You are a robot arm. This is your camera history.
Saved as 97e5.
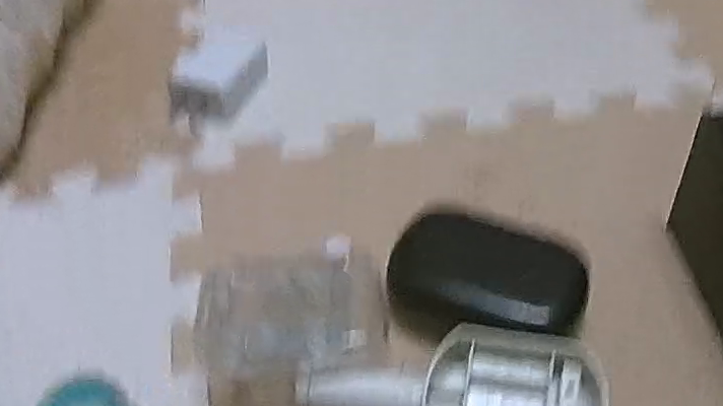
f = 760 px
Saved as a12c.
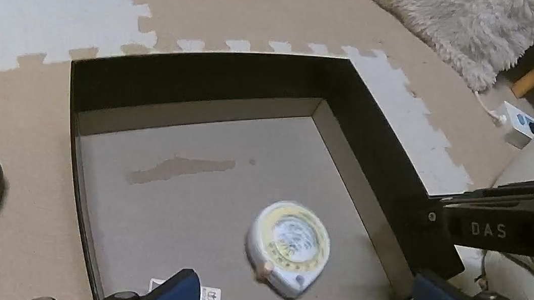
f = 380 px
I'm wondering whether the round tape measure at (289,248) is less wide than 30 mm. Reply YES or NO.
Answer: NO
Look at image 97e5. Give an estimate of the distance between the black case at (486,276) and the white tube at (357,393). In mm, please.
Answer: around 65 mm
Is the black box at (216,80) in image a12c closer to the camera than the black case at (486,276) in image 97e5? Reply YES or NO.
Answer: YES
